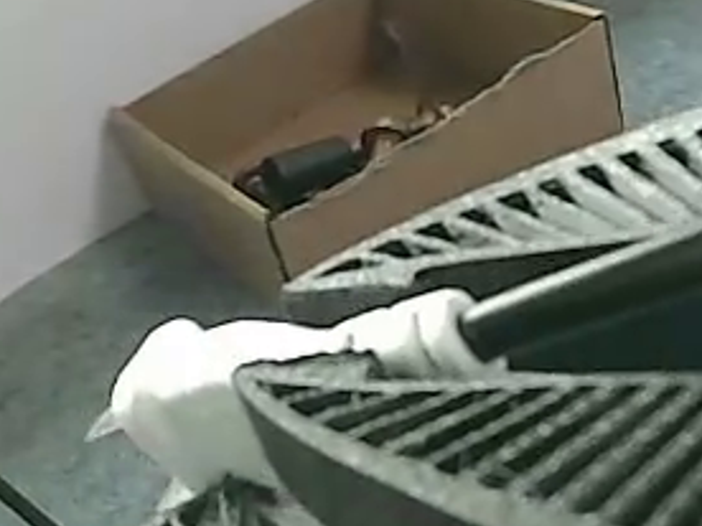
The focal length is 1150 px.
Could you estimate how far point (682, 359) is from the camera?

Looking through the camera, point (682, 359) is about 10.6 cm away.

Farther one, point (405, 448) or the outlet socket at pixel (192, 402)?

Comparing the outlet socket at pixel (192, 402) and point (405, 448), the more distant object is the outlet socket at pixel (192, 402).

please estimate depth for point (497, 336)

The range from the camera to point (497, 336) is 10.7 cm.

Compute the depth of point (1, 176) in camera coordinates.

Point (1, 176) is at a depth of 47.2 cm.

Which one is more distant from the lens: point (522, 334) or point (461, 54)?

Between point (522, 334) and point (461, 54), the greater distance from the camera belongs to point (461, 54).

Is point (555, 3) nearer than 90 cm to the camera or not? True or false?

True

